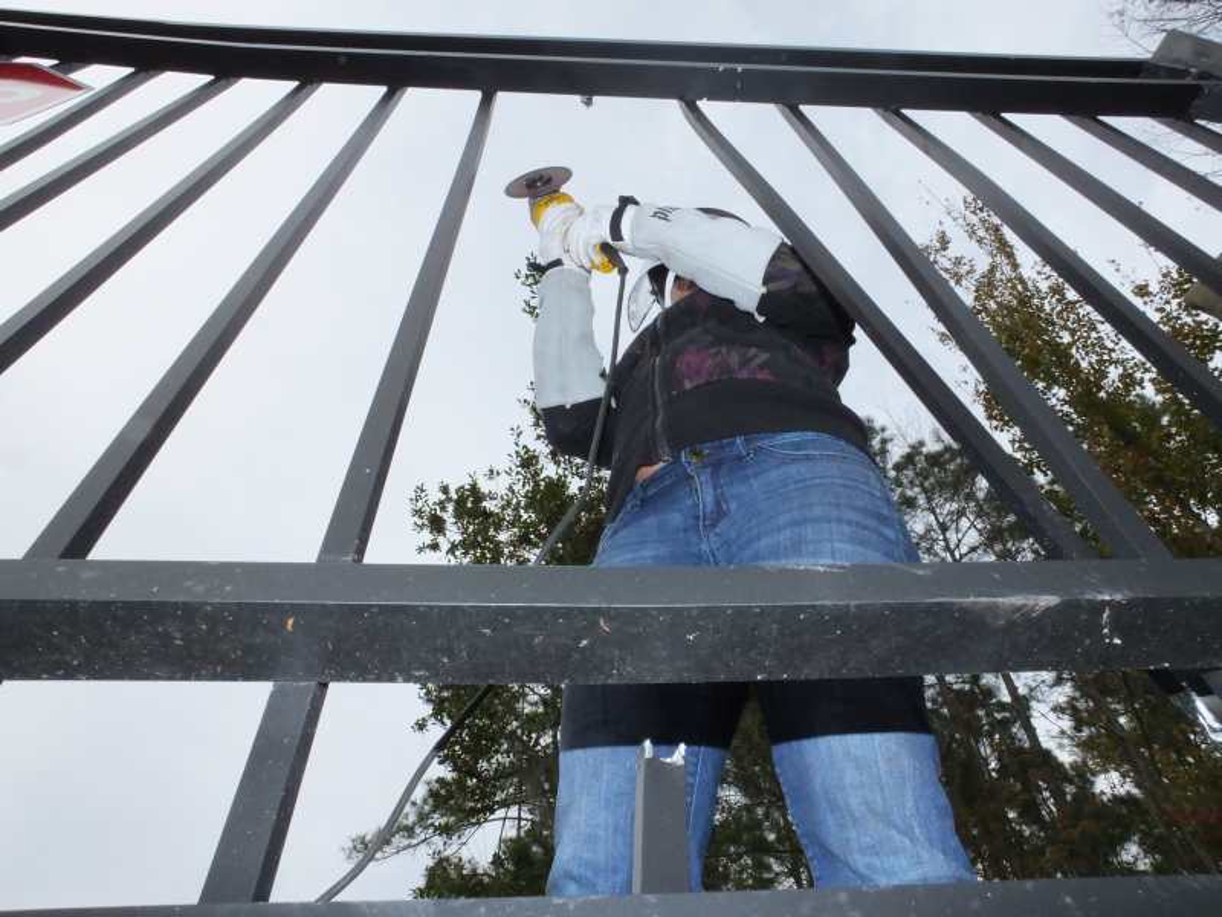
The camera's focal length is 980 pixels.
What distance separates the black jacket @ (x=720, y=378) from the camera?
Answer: Its depth is about 56.2 in.
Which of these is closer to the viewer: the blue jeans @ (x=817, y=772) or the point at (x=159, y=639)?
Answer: The point at (x=159, y=639) is nearer the lens.
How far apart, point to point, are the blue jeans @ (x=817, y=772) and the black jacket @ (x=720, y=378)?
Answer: approx 23.0 in
